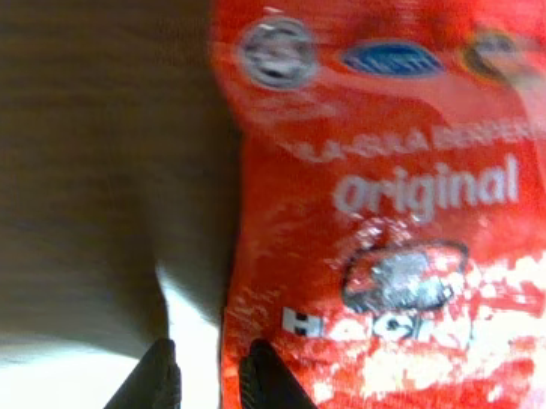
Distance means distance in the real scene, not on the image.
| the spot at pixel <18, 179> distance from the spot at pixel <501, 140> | 8.5 centimetres |
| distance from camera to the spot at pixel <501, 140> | 9.5 centimetres |
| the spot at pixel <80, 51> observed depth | 7.1 centimetres |
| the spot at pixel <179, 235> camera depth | 8.9 centimetres |
